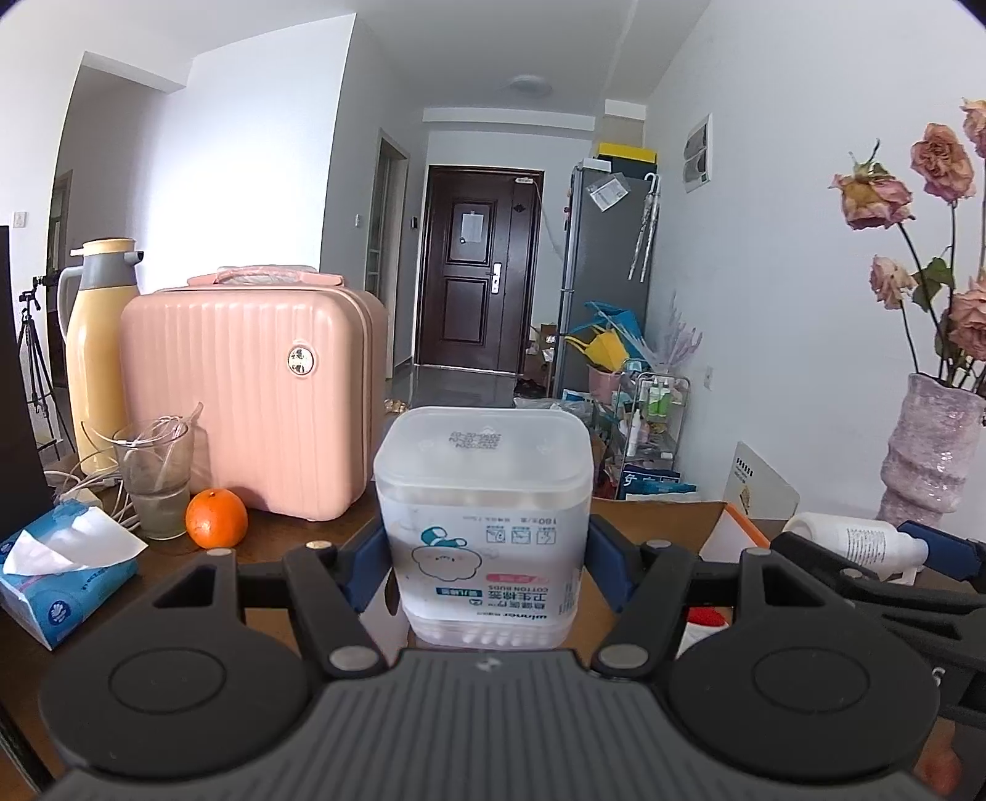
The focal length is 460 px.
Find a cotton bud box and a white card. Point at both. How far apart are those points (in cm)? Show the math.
Cotton bud box: at (484, 524), depth: about 12.1 cm
White card: at (760, 487), depth: about 118.9 cm
Difference in the image plane: about 82.5 cm
Depth difference = 118.9 - 12.1 = 106.8 cm
Distance = sqrt(difference in the image plane^2 + depth difference^2) = sqrt(82.5^2 + 106.8^2) = 135.0 cm
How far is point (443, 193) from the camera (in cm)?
438.9
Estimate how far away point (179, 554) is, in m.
0.360
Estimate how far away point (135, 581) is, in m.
0.305
